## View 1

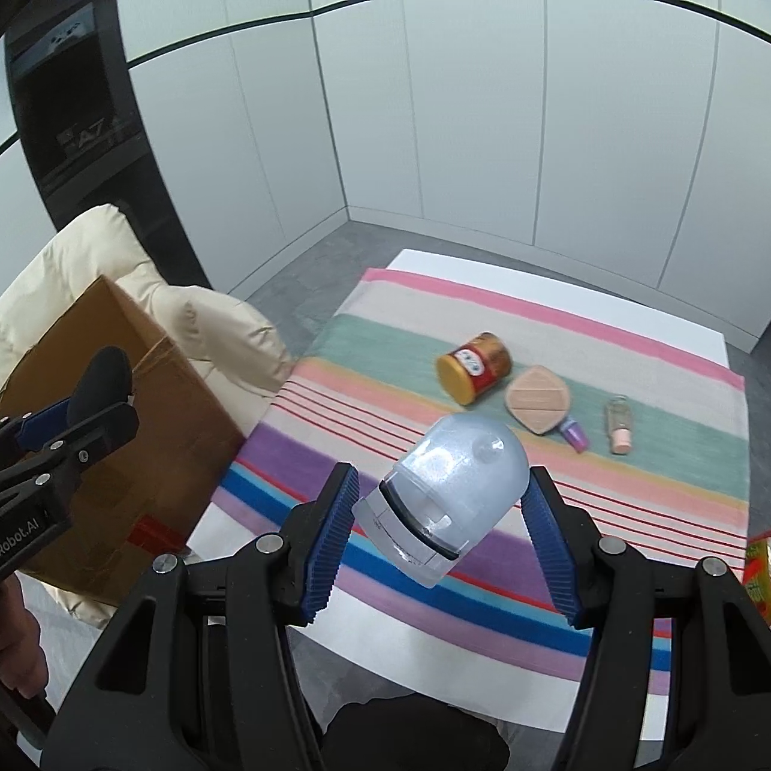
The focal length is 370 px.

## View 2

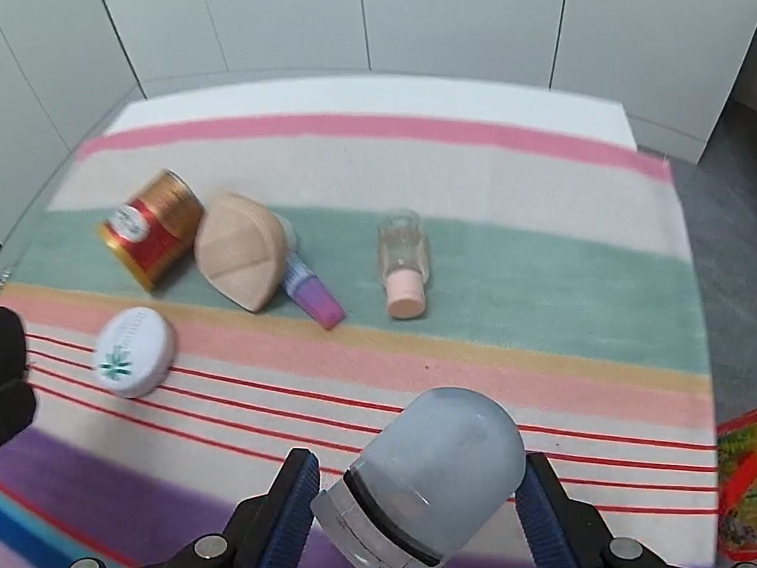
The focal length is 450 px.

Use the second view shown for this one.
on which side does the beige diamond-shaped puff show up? left
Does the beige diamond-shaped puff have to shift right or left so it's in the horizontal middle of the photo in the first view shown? left
